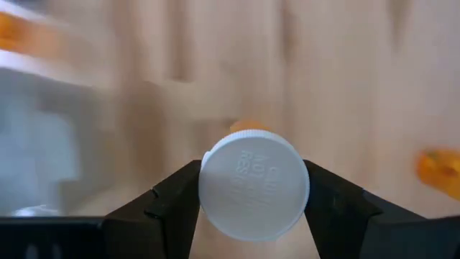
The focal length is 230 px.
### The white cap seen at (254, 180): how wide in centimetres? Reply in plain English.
The true width of the white cap seen at (254, 180) is 4.3 centimeters.

